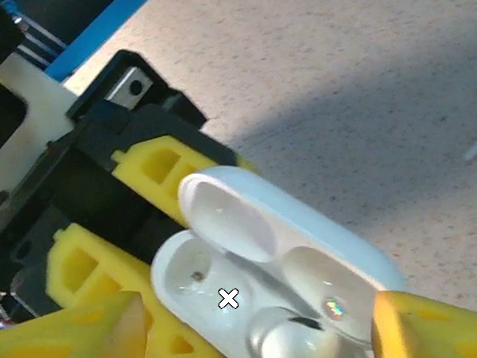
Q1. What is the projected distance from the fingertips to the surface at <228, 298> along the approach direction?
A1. Something like 0.6 inches.

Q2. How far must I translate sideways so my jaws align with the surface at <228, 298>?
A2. It comes to 0.3 inches left.

